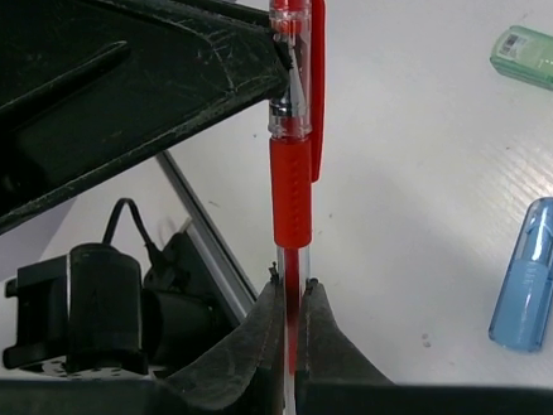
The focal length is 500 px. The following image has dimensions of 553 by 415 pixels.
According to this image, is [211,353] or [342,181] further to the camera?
[342,181]

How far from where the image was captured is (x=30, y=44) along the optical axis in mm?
118

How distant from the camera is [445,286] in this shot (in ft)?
0.960

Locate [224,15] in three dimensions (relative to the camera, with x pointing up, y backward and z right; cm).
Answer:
(4.2, -11.1, -1.1)

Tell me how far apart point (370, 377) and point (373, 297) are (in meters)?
0.254

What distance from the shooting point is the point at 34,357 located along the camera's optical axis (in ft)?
0.981

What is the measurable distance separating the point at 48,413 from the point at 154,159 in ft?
1.734

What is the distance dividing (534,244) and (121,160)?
22.2 centimetres

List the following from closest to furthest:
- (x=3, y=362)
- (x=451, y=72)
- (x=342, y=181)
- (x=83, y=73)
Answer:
(x=83, y=73) → (x=3, y=362) → (x=451, y=72) → (x=342, y=181)

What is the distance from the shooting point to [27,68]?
0.391 feet

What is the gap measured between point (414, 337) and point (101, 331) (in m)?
0.192

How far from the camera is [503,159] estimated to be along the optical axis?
288 millimetres

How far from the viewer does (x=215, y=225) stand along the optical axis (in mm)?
455

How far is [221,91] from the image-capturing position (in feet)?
0.371

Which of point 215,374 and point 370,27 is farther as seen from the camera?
point 370,27

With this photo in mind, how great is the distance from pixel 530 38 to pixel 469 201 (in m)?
0.101

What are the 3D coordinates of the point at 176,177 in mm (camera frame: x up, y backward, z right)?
(30, -513, -101)

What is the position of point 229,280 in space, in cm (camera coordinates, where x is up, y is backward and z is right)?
(-6.1, -41.6, -3.9)

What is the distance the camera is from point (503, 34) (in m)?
0.296

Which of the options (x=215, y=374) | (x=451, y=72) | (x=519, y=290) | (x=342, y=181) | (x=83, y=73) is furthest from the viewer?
(x=342, y=181)

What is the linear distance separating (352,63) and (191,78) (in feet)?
0.986

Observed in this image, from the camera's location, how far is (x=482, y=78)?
311mm

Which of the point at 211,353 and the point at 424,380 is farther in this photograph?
the point at 424,380
